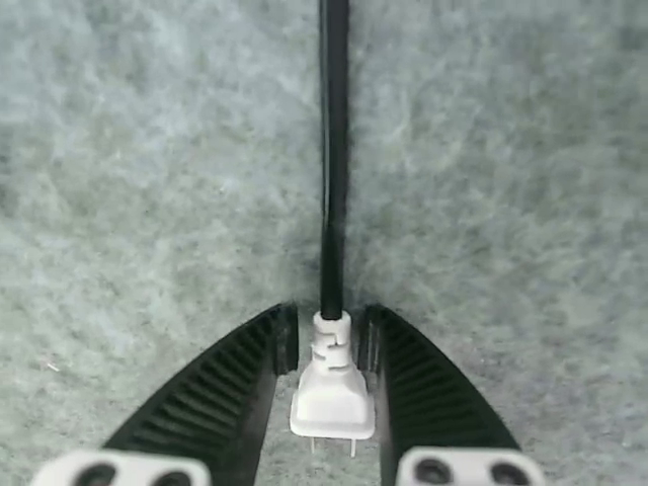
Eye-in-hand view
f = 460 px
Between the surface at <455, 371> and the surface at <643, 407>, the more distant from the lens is the surface at <643, 407>.
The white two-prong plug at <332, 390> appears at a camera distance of thirteen centimetres.
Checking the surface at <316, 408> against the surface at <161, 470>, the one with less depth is the surface at <161, 470>.
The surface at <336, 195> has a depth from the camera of eleven centimetres.
